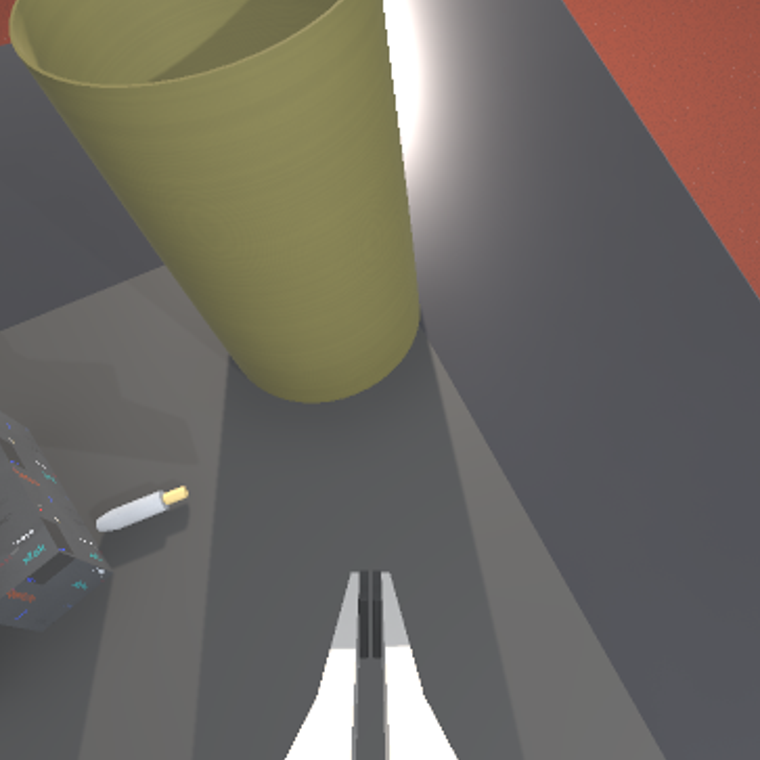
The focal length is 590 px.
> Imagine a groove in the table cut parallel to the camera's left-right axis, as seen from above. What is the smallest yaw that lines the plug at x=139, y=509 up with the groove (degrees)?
20
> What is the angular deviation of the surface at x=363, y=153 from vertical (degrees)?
0
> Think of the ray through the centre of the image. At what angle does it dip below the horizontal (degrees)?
60
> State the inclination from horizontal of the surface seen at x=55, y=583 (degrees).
90
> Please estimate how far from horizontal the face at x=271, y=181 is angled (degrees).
90
